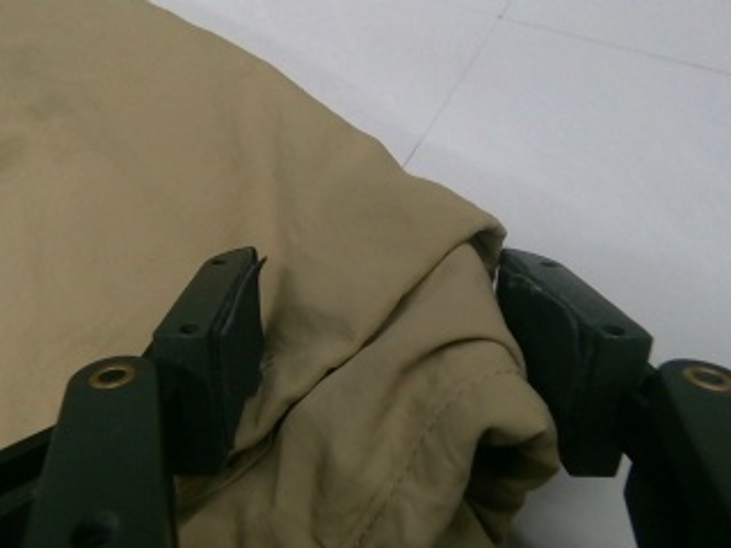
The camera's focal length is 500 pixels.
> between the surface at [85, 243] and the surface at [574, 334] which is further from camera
the surface at [85, 243]
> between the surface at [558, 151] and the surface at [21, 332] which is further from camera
the surface at [558, 151]
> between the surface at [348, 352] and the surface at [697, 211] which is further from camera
the surface at [697, 211]
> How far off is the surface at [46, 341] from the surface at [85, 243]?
approx. 2.4 centimeters
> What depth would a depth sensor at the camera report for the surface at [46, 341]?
approx. 10.0 centimeters
